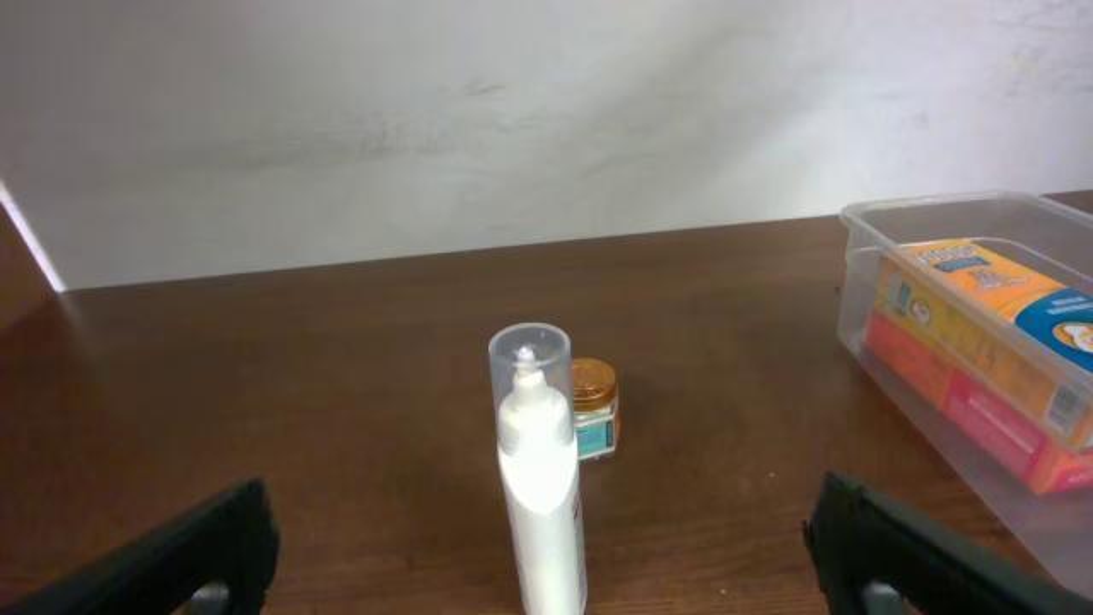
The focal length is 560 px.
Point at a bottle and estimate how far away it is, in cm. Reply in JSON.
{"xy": [530, 347], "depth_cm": 19.2}
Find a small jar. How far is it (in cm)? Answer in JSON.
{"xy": [593, 374], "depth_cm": 31.8}
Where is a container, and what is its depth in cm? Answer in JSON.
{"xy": [1003, 438], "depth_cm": 27.0}
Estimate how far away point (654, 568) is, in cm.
27.0
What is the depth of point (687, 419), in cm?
36.0
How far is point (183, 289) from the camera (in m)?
0.61
